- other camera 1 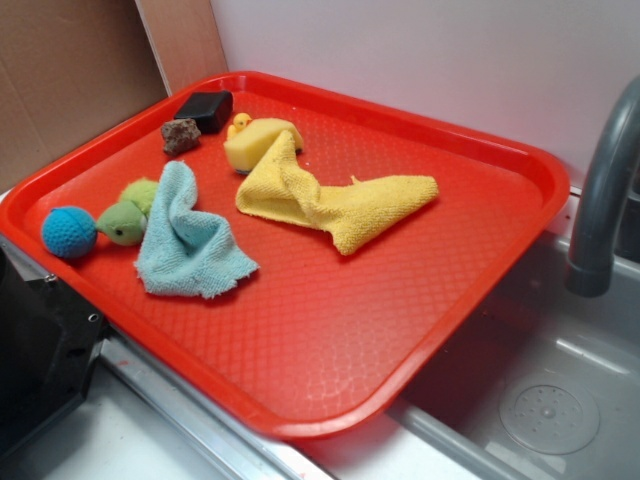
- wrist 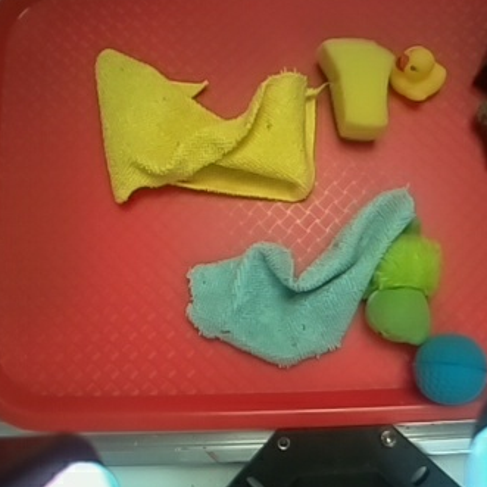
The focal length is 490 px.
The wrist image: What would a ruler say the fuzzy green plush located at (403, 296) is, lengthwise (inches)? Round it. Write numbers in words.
three inches
